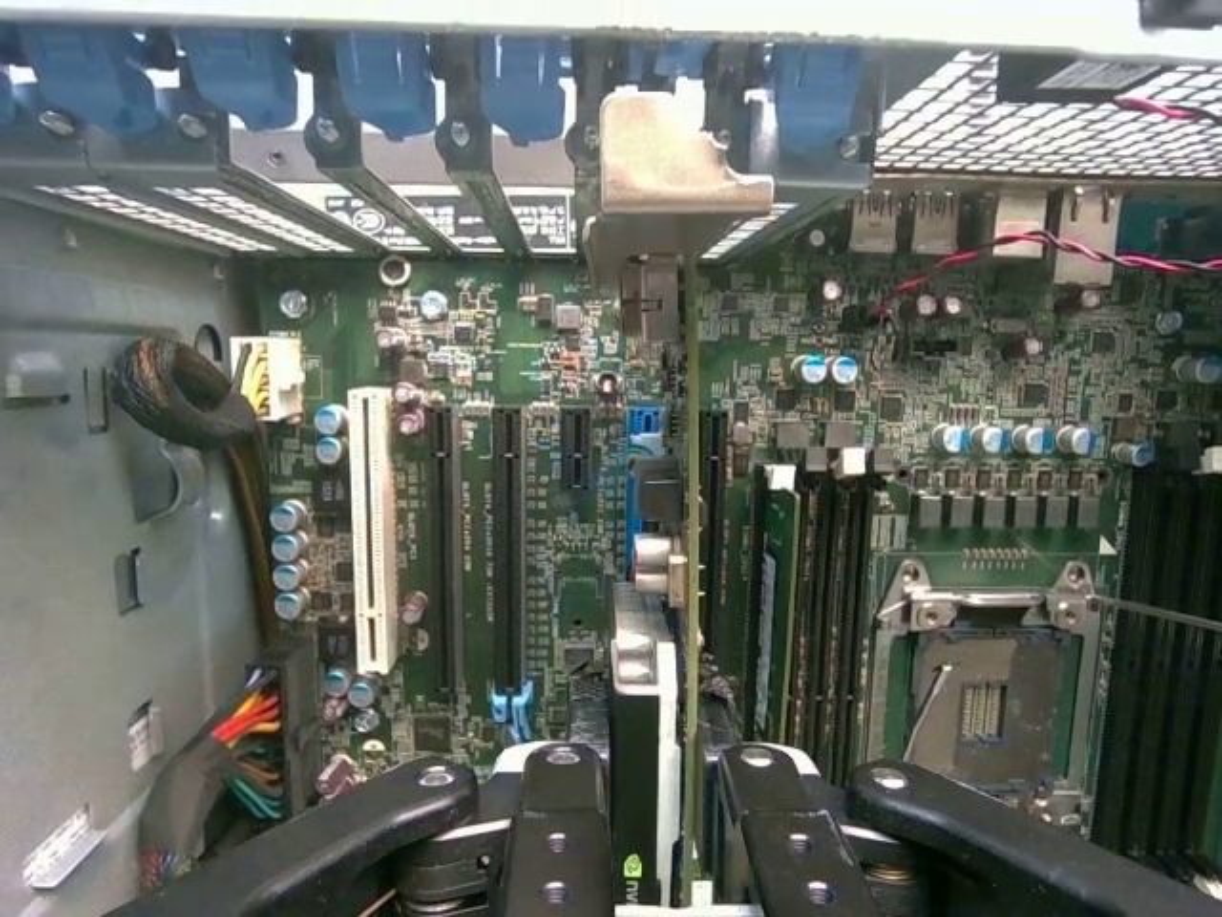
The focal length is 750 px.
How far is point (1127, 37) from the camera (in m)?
0.079
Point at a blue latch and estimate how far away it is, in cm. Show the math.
Position in the image: (526, 86)
Opposite edges: (482, 90), (562, 90)
Size in pixels = 562 - 482 = 80 px
Actual size ≈ 1.1 cm
Depth = focal length · actual size / size in pixels = 750 · 1.1 / 80 = 10.3 cm
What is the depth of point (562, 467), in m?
0.231
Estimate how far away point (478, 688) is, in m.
0.243
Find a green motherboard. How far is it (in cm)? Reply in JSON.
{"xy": [554, 344], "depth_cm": 22.9}
